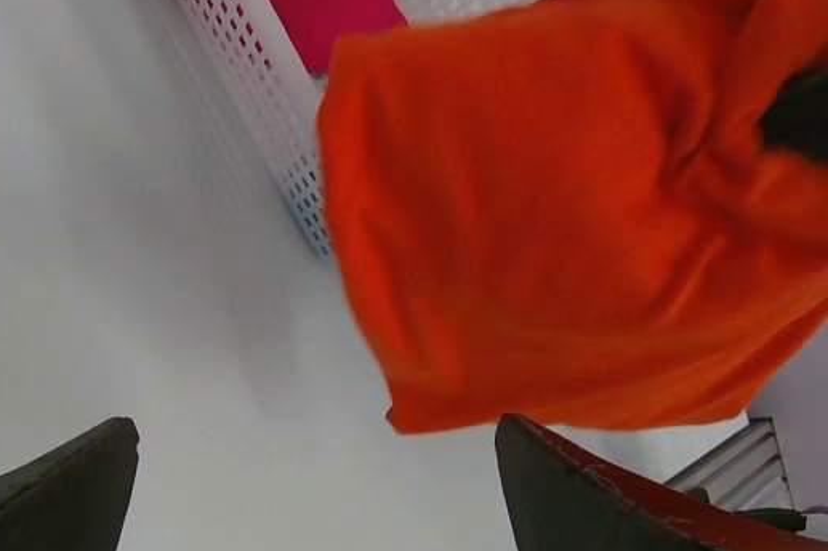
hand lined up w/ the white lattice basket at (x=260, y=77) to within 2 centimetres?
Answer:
No
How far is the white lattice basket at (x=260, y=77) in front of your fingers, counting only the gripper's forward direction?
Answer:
Approx. 25.9 centimetres
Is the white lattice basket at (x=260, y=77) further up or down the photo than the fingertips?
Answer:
Up
